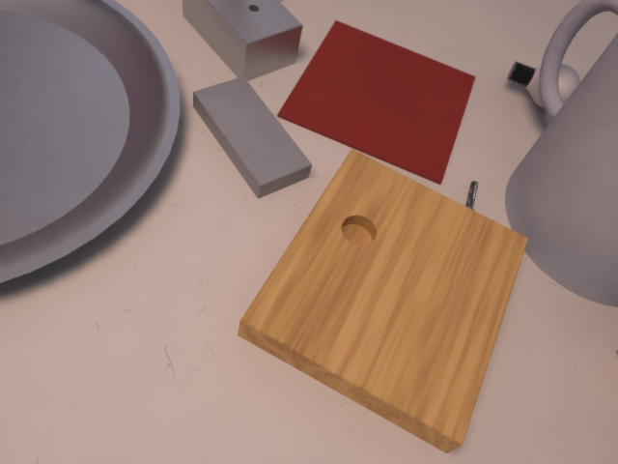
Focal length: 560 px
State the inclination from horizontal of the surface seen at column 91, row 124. About 0°.
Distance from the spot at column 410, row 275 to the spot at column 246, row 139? About 0.103 m.
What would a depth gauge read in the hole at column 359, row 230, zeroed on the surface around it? About 0.007 m.
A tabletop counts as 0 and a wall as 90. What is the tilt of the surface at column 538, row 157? About 89°.
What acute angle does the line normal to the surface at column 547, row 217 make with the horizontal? About 1°.
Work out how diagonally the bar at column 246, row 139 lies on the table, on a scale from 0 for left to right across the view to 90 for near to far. About 56°.
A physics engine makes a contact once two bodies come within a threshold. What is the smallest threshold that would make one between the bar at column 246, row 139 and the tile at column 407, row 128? About 0.008 m.
